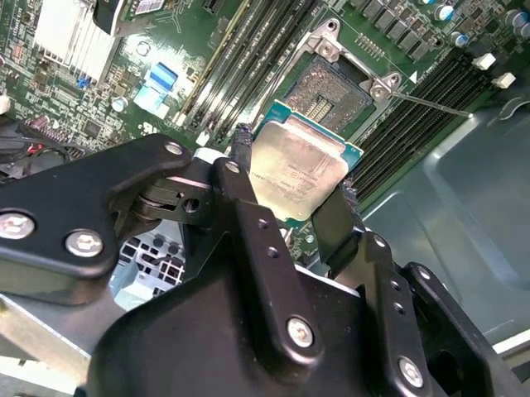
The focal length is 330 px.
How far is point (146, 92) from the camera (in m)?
0.229
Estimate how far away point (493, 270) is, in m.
0.166
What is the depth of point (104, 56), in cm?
21.4
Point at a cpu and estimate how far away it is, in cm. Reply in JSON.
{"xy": [300, 168], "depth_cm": 14.2}
